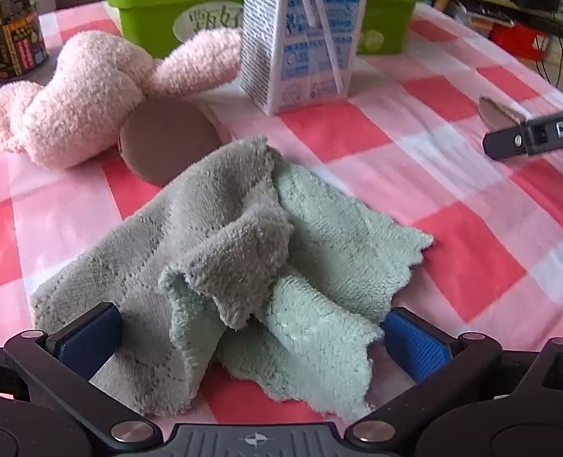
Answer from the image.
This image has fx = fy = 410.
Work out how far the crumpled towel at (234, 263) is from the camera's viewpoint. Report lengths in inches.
5.3 in.
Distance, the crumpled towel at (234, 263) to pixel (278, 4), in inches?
5.6 in.
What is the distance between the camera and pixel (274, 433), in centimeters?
6.2 cm.
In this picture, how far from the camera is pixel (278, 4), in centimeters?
19.1 cm.
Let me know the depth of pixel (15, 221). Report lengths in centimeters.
17.7 cm.
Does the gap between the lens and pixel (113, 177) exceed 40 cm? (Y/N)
N.
